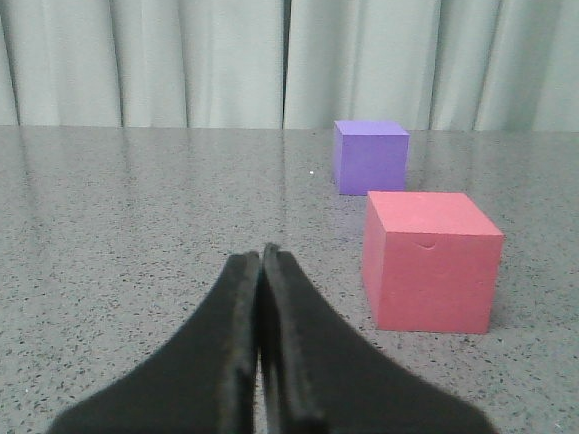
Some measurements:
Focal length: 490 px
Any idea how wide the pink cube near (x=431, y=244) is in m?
0.076 meters
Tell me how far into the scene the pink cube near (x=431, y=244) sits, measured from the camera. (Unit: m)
0.253 meters
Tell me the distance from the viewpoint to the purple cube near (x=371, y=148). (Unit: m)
0.453 meters
